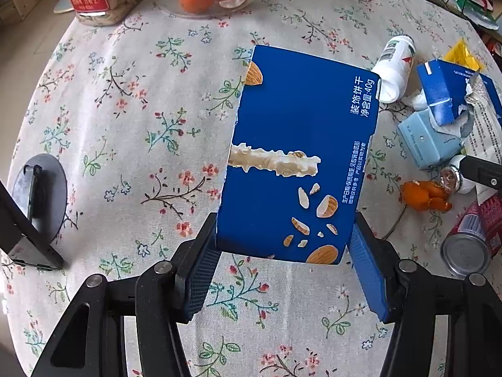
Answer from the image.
the blue box at 311,113 aperture needed = 5.4 cm.
nearer the camera, the blue box at 311,113 or the bottle at 393,67 = The blue box.
